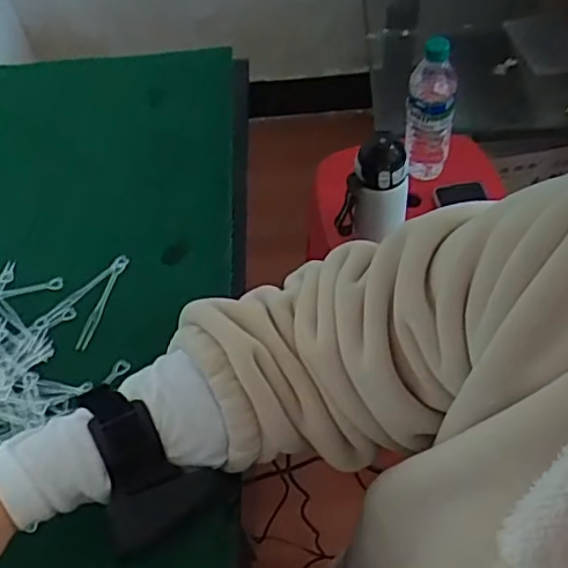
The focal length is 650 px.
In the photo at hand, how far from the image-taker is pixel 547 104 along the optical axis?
41.71 inches

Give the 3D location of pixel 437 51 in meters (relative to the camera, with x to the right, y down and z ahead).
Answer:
(0.195, -0.295, 0.826)

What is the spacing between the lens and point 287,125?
1.738 m

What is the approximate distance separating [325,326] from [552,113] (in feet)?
2.755

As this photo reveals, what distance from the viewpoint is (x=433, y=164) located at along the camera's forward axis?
963mm

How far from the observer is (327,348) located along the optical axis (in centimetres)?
38.2

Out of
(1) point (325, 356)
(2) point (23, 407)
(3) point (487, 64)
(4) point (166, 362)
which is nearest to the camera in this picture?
(1) point (325, 356)

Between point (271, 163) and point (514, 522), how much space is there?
1.536m

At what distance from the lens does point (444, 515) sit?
12.84 inches

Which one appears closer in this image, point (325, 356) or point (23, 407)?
point (325, 356)

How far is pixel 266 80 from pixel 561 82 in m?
0.790

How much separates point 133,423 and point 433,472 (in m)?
0.179

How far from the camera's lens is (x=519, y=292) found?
0.285 m

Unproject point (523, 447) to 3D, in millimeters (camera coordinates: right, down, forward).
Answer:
(103, 70, 274)

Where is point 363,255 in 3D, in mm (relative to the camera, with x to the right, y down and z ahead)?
(51, -18, 413)

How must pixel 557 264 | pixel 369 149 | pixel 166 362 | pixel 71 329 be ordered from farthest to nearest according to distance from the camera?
1. pixel 369 149
2. pixel 71 329
3. pixel 166 362
4. pixel 557 264

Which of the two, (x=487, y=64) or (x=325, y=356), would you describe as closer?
(x=325, y=356)

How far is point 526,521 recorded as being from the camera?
0.184 meters

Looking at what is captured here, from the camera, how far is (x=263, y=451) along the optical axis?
41.7 centimetres

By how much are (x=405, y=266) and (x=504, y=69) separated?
0.937 metres

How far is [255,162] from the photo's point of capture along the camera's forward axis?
1.668 meters

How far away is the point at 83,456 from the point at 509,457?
0.237 metres

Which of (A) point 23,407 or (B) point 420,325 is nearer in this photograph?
(B) point 420,325
